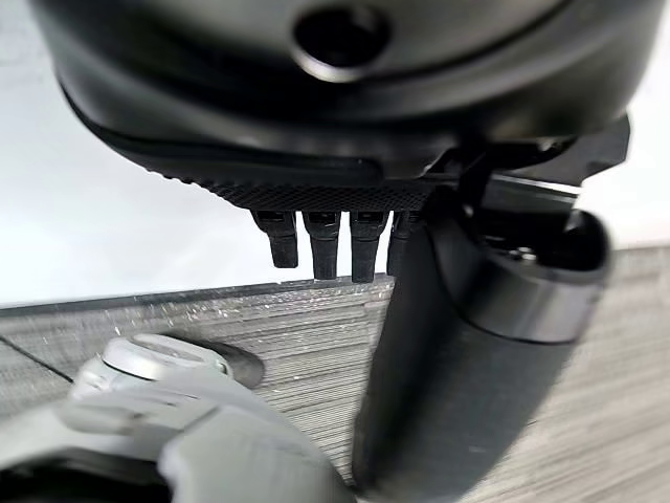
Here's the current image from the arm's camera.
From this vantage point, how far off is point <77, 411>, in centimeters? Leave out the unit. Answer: 14.4
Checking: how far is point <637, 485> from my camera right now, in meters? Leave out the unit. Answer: 0.741
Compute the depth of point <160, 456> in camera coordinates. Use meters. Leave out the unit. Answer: 0.116
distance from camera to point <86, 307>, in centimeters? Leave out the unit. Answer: 47.6
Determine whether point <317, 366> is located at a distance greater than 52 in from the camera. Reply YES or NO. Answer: NO
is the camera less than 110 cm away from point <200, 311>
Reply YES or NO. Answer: YES
